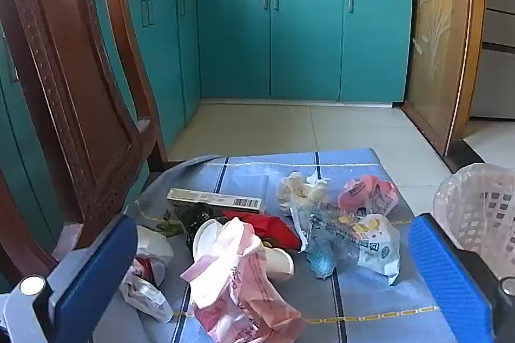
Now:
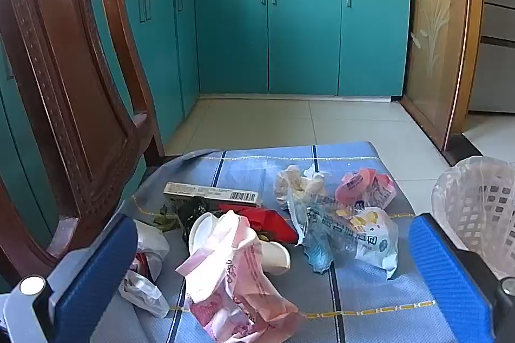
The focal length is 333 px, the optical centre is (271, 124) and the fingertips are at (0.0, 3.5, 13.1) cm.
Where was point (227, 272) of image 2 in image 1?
[233, 278]
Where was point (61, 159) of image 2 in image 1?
[65, 162]
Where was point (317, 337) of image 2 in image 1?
[319, 342]
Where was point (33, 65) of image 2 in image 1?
[38, 68]
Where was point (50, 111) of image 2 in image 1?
[54, 115]
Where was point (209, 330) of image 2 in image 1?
[213, 335]
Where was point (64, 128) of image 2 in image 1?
[68, 133]
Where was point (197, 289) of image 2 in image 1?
[202, 295]
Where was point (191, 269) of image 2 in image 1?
[195, 275]
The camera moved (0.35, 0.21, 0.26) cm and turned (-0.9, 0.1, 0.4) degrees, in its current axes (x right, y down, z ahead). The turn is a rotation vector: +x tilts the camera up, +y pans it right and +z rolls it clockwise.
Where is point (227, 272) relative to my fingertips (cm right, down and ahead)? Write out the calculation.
In image 1: (233, 278)
Lens distortion: too large to triangulate
Estimated depth ≈ 23.4 cm
Right of the camera ≈ -3.3 cm
Down from the camera ≈ 11.3 cm
Offset = (right, down, depth) − fingertips = (-3.3, 11.3, 23.4) − (0.0, 3.5, 13.1) = (-3.3, 7.8, 10.3) cm
Between the fingers? no
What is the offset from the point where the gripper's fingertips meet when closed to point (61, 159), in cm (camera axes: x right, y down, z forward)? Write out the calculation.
In image 1: (65, 162)
Lens distortion: too large to triangulate
Estimated depth ≈ 27.6 cm
Right of the camera ≈ -20.4 cm
Down from the camera ≈ 3.4 cm
Offset = (right, down, depth) − fingertips = (-20.4, 3.4, 27.6) − (0.0, 3.5, 13.1) = (-20.4, -0.1, 14.5) cm
Between the fingers? no
